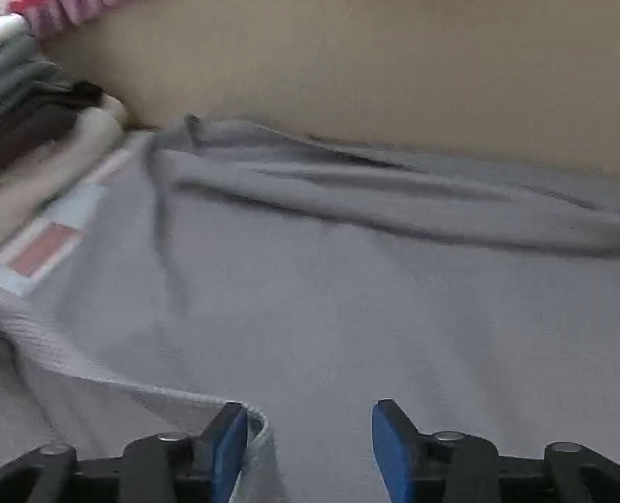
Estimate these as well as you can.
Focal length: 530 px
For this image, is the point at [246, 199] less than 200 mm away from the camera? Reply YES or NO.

NO.

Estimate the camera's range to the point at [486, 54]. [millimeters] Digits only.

317

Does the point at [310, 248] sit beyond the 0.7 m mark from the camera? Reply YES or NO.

NO.

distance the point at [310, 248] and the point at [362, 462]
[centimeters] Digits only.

16.4

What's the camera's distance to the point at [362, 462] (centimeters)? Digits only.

21.9

